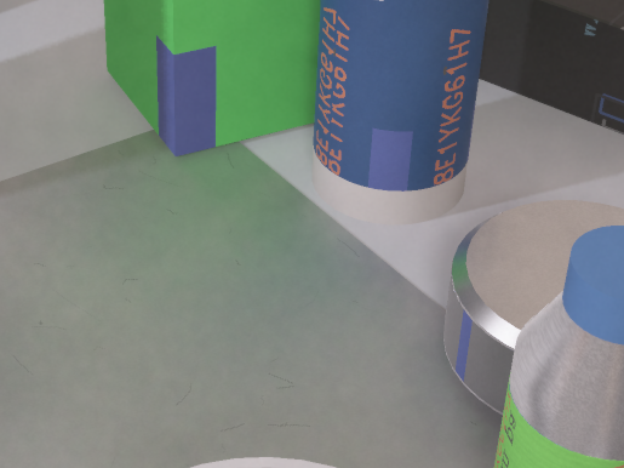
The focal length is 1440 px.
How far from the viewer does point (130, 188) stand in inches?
20.96

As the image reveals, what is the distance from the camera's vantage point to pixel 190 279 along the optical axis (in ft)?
1.61

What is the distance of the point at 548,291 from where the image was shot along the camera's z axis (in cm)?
43.8

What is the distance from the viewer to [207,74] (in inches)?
21.06

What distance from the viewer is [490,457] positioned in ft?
1.41

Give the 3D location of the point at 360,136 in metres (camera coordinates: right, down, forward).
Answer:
(0.017, -0.034, 0.504)

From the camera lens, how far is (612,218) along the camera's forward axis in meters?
0.47

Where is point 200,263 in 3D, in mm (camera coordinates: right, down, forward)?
(-38, 10, 499)

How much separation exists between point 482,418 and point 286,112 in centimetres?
17.1

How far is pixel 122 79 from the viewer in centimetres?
58.2

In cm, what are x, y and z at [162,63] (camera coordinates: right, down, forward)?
(-5.5, -6.3, 53.5)

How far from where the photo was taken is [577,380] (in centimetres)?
34.1

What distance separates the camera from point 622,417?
339 mm
